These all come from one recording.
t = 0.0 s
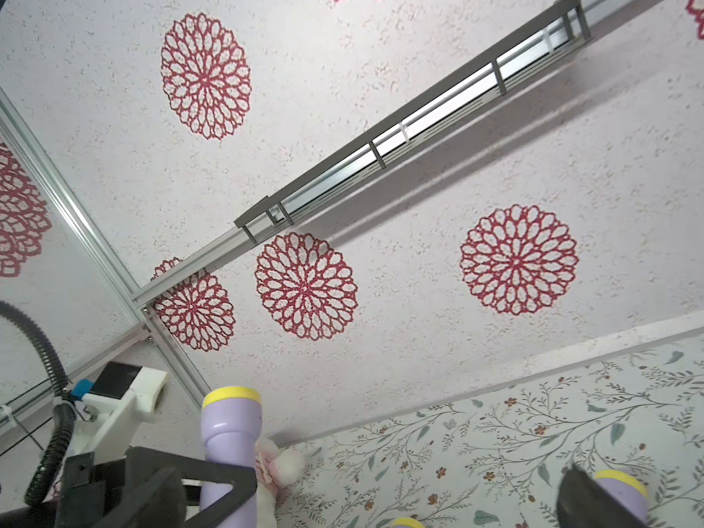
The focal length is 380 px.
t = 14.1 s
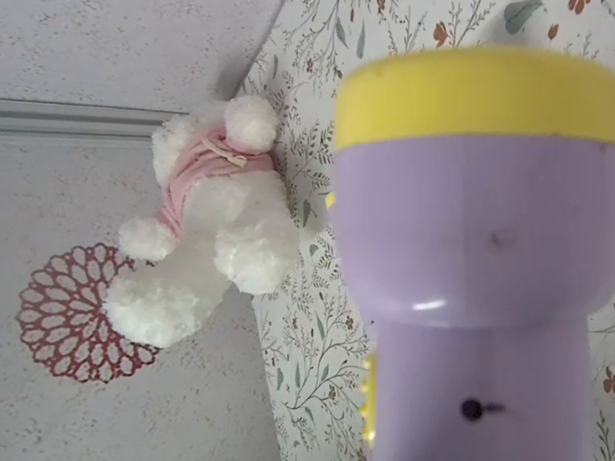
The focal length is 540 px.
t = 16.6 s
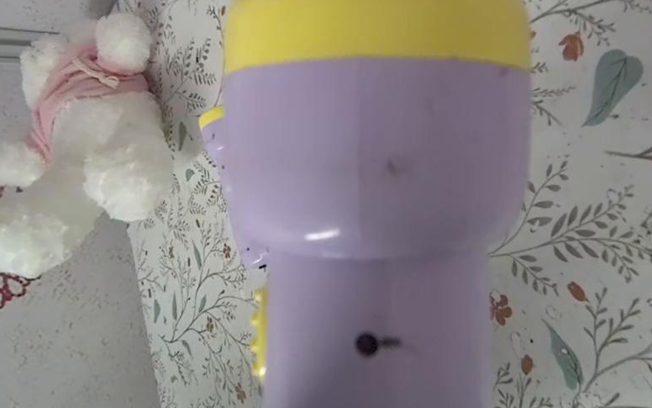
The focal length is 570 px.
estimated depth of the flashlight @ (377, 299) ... 0.074 m
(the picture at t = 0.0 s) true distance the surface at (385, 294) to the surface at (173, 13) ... 0.531 m
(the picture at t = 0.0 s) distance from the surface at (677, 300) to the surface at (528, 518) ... 0.367 m
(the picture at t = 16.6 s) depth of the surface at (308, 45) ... 0.072 m
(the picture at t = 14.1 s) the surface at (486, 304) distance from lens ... 0.071 m
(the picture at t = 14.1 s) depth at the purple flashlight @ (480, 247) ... 0.071 m
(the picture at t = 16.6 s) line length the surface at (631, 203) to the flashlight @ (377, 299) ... 0.202 m
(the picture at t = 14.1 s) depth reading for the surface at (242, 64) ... 0.799 m
